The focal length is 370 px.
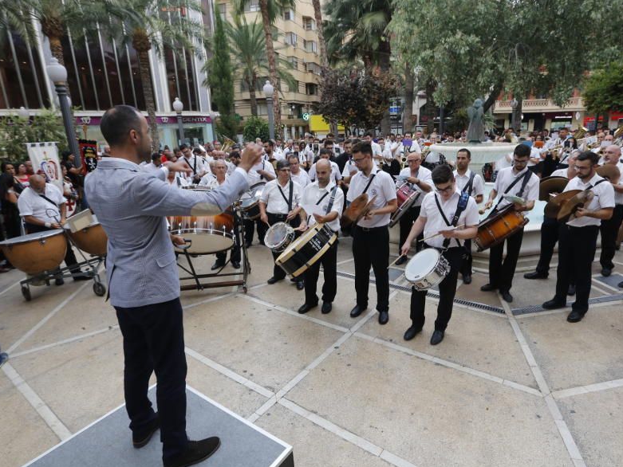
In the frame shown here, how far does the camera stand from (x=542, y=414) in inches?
124

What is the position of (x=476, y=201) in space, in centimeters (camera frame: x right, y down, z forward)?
(229, -45, 494)

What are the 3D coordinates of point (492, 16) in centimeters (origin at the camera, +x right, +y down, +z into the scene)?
(637, -762, 1238)

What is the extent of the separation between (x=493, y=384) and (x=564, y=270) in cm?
214

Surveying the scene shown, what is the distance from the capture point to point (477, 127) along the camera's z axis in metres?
10.9

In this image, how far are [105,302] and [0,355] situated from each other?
153cm

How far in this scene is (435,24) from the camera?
13.1m

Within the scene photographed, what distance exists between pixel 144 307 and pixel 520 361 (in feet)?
12.2

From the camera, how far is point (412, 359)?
404 cm

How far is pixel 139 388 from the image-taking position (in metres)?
2.65

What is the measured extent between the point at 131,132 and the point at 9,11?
20220 mm

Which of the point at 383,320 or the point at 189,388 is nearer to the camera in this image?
the point at 189,388

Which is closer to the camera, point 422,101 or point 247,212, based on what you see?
point 247,212

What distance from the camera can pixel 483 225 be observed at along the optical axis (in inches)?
175

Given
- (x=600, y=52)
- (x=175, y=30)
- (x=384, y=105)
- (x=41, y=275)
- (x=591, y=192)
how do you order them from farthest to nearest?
1. (x=175, y=30)
2. (x=384, y=105)
3. (x=600, y=52)
4. (x=41, y=275)
5. (x=591, y=192)

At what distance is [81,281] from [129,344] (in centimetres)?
551

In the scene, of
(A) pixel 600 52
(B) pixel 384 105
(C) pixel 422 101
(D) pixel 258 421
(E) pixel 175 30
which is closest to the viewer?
(D) pixel 258 421

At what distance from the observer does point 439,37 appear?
1328 cm

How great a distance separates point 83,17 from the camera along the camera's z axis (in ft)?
64.4

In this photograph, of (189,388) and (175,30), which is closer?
(189,388)

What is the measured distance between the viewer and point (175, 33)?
78.3 ft

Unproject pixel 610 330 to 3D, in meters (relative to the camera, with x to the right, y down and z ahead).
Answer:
(3.63, 1.17, 4.27)

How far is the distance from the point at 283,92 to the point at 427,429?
147 feet
